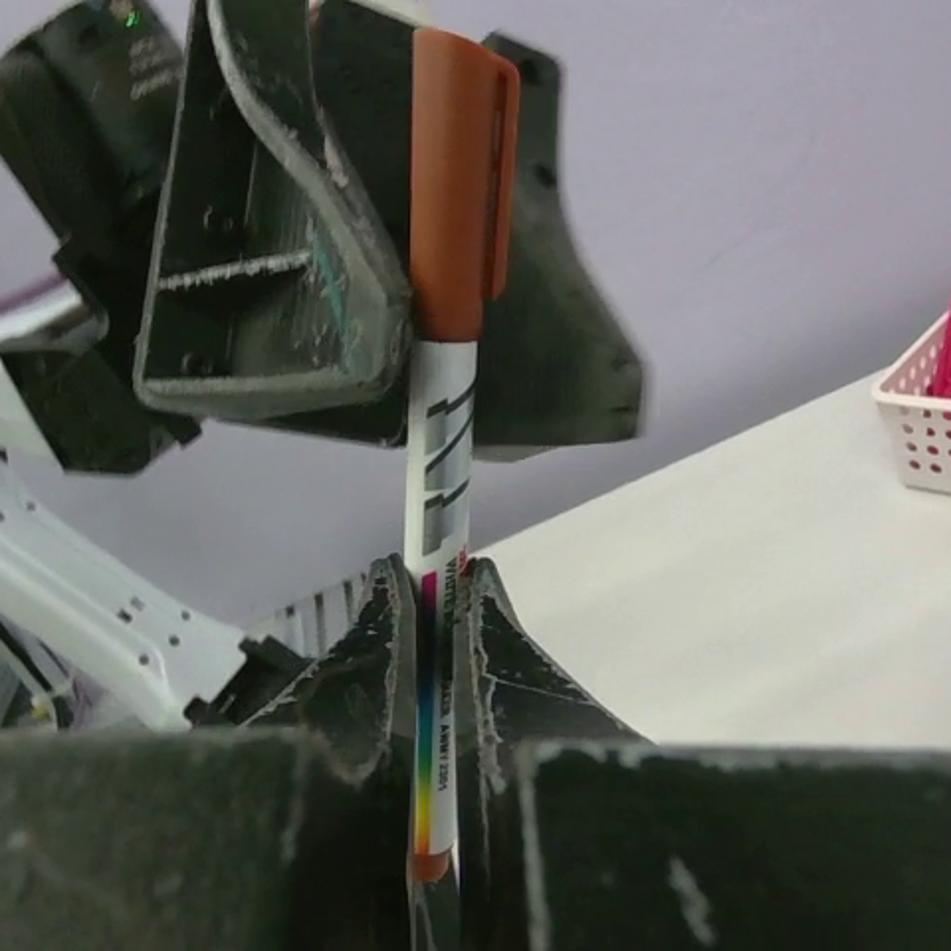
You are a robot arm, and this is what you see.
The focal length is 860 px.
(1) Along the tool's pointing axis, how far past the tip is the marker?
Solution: Approx. 3.1cm.
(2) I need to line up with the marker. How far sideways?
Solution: 0.3cm to the right.
